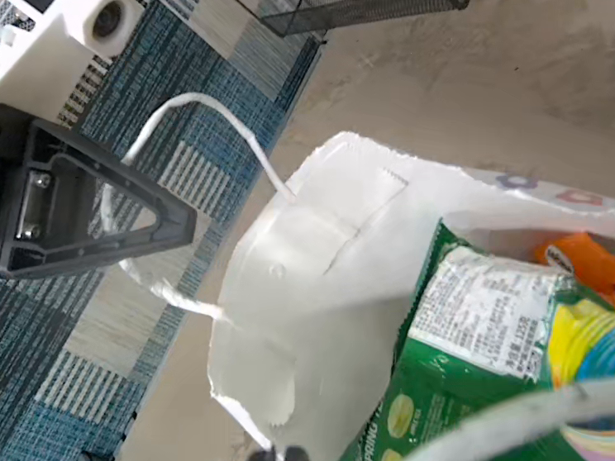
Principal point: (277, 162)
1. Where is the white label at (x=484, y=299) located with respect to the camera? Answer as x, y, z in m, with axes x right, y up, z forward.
0.088, -0.052, 0.233
